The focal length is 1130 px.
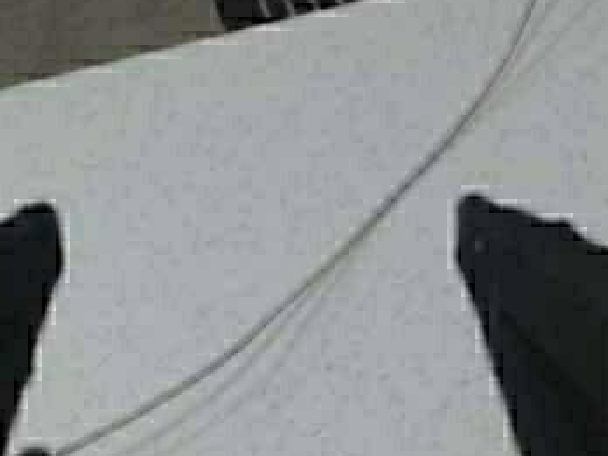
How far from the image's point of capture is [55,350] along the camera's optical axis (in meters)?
0.558

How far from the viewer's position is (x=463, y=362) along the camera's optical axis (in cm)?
47.5

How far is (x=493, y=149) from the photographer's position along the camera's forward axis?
0.543 m

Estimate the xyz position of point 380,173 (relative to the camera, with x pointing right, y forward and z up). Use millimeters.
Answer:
(38, 558, 27)

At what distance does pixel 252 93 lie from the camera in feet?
2.061

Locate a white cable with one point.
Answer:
[392,201]

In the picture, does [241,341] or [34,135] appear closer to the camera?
[241,341]

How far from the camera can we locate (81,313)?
1.861 feet

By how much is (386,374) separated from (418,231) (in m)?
0.077

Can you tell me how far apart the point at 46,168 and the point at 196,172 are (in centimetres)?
10.4

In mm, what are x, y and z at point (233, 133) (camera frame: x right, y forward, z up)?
(-39, 614, 52)

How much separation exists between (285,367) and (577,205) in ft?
0.493

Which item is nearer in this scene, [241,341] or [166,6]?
[241,341]

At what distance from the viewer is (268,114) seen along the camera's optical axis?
614mm

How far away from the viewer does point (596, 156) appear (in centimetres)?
51.9

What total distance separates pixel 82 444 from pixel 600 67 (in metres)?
0.306

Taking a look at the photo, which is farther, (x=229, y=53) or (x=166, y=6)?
(x=166, y=6)

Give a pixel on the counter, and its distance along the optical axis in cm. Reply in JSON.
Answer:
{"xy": [262, 231], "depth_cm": 56.0}

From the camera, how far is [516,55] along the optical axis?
57.8 centimetres
